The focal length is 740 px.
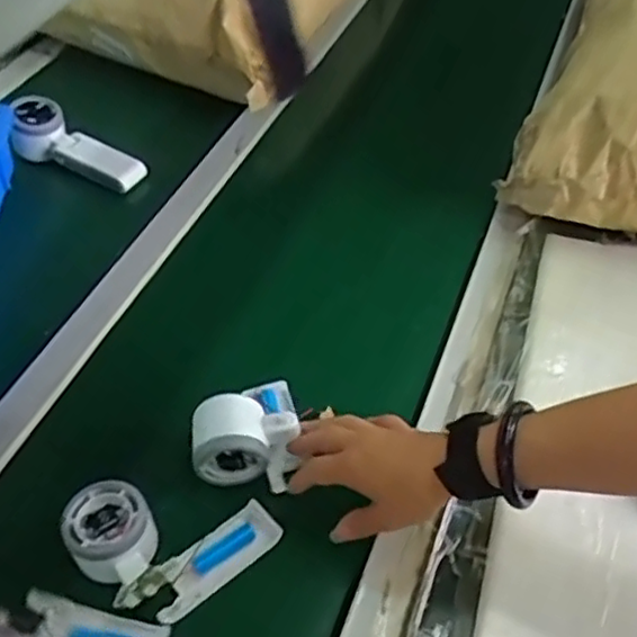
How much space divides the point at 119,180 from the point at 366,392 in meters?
0.444

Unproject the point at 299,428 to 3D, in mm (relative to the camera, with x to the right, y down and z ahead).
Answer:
(-15, 88, 595)

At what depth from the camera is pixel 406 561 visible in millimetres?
555

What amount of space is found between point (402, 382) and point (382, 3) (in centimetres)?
61.3

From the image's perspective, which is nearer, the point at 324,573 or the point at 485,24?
the point at 324,573

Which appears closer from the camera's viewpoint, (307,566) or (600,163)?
(307,566)

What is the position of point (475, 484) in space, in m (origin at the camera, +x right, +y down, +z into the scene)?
(0.102, 0.108, 0.477)

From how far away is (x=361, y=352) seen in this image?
1067mm

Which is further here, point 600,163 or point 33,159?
point 33,159

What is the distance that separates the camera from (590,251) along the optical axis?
760 millimetres

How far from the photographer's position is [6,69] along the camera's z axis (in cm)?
103.2

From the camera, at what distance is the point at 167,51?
2.996 ft

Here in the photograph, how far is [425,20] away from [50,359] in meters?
0.831

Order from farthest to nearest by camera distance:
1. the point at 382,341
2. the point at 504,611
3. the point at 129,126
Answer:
the point at 382,341 > the point at 129,126 > the point at 504,611

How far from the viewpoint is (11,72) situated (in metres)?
1.032

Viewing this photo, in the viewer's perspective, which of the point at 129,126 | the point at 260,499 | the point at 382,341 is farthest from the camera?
the point at 382,341

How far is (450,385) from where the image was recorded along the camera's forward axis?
2.167 ft

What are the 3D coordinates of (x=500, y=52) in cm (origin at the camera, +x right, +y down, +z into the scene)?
(28.2, -41.2, 114.9)

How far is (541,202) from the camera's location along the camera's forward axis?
75.3 centimetres

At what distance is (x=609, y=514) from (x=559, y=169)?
342 mm

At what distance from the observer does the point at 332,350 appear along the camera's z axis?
3.508ft

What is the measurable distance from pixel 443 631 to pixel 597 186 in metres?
0.446

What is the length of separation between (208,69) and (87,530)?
58.7 centimetres
